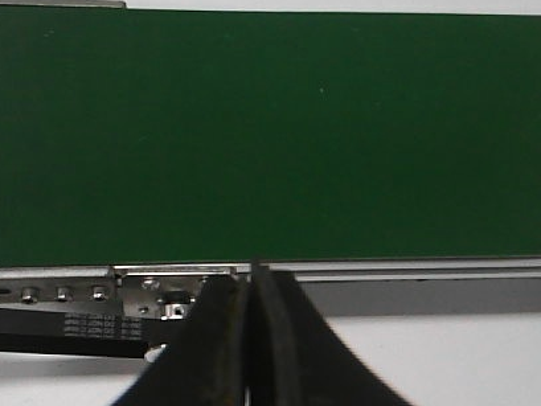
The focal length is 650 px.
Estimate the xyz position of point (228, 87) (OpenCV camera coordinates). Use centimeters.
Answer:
(-2.2, -5.9, 33.0)

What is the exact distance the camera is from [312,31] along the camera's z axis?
355 mm

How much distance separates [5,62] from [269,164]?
14.3 centimetres

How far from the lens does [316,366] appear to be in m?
0.086

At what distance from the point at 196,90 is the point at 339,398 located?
26.6 cm

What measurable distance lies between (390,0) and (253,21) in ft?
0.534

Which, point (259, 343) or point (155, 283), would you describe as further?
point (155, 283)

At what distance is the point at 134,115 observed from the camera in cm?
31.5

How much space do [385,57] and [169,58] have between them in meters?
0.117

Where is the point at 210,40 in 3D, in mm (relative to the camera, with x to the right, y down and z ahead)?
(-32, -87, 344)

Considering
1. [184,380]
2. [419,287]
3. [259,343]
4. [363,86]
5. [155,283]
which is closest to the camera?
[184,380]

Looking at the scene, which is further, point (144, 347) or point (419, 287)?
point (419, 287)

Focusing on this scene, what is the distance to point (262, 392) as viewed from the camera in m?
0.105

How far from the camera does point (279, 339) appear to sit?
9.4 centimetres

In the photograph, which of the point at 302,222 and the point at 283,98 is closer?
the point at 302,222

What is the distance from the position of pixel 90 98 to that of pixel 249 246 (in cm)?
11.1

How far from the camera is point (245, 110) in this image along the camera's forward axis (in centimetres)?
32.5

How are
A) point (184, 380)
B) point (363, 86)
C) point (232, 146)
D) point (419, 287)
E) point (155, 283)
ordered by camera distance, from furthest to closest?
point (419, 287), point (363, 86), point (232, 146), point (155, 283), point (184, 380)

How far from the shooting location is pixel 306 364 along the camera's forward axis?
0.283 ft

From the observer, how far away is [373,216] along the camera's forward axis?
304mm

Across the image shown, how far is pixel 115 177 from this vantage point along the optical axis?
29.8 cm

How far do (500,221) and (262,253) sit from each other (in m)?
0.114

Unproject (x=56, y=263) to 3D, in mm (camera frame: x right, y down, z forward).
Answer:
(-91, 26, 274)
